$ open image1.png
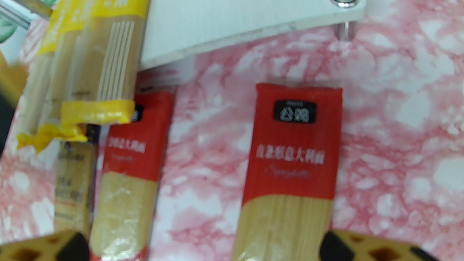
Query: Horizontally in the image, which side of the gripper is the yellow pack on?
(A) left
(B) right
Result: (A) left
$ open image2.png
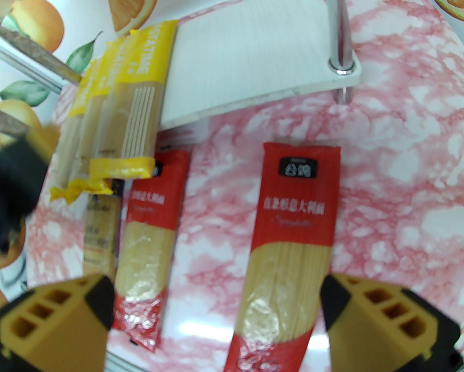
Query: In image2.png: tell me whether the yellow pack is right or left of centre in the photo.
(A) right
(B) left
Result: (B) left
